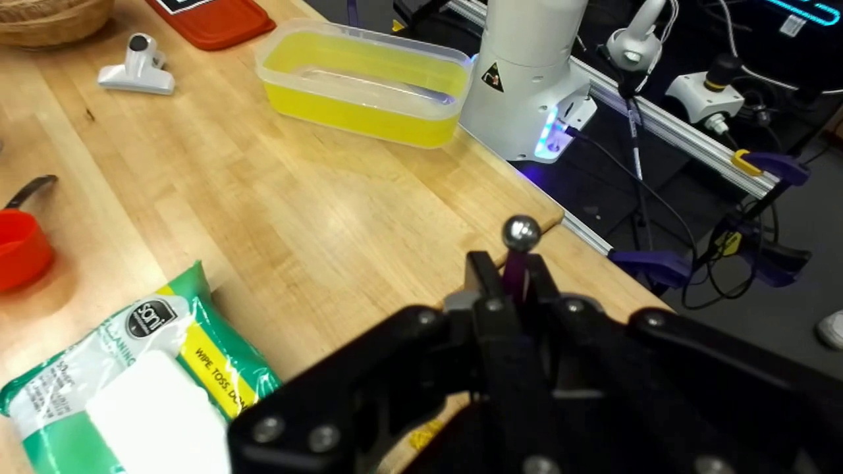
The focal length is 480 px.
<question>Which side should I shove the clip from, right or left, so it slides out of the frame across the closer side edge?</question>
<answer>right</answer>
<question>To drag the clip away from the centre of the photo, which way should it be pulled, left or right?</question>
<answer>left</answer>
